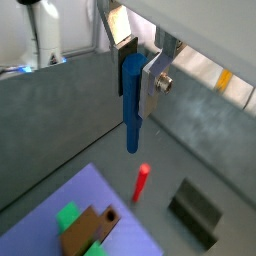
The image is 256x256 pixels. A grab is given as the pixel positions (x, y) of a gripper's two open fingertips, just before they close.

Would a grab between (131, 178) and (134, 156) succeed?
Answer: No

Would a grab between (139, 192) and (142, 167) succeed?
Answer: Yes

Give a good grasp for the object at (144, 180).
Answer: [[133, 174], [149, 184]]

